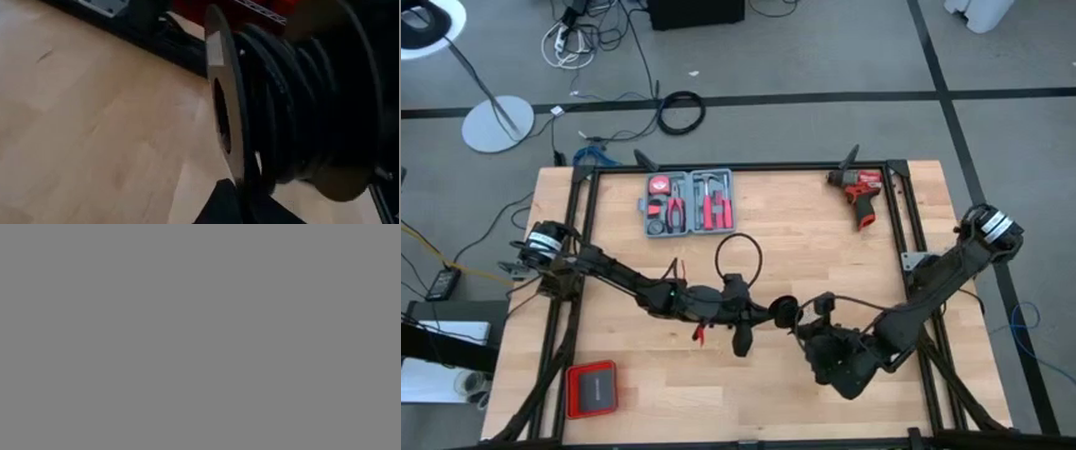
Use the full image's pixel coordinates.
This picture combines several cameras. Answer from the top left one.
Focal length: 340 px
**Find the distance between the black spool at (294, 105) and the camera. Measure in m. Roughly is fine.**
approx. 0.11 m

**Depth ordering question: the spot at (269, 215) in front of the spot at (199, 140) relative to the camera? True or false?**
true

**How far off is the black spool at (294, 105) from the spot at (269, 215)? Measure in m. Roughly is fine.**
approx. 0.04 m

**Which has the lower depth value, the spot at (378, 118) or the spot at (169, 107)?**
the spot at (378, 118)

**Give me the range from the camera to the spot at (103, 74). Measure in m. Roughly is fine.**
approx. 0.39 m

**Compare the spot at (153, 87) with the spot at (24, 57): which one is closer to the camera?**
the spot at (24, 57)

